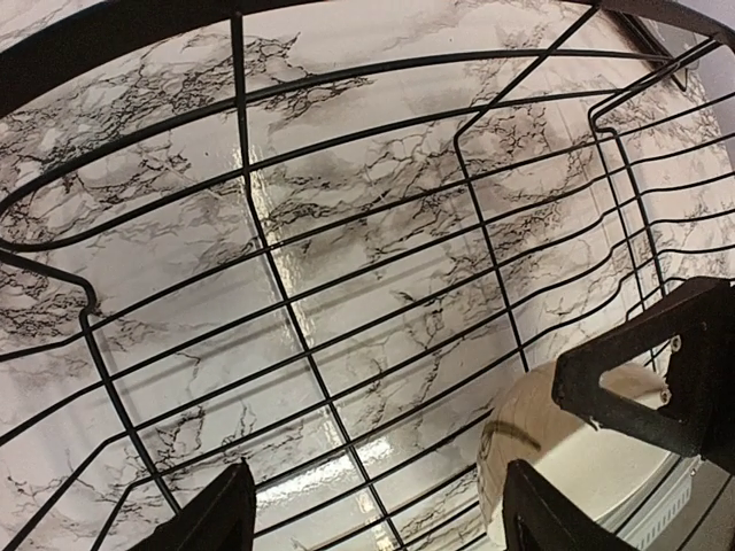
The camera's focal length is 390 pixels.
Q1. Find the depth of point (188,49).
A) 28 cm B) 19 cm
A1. B

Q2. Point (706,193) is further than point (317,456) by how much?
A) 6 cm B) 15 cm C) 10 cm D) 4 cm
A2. B

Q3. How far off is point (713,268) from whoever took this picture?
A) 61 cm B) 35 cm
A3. B

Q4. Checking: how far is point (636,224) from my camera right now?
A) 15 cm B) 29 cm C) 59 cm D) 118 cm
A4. B

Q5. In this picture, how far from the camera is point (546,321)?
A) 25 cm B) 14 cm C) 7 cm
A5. A

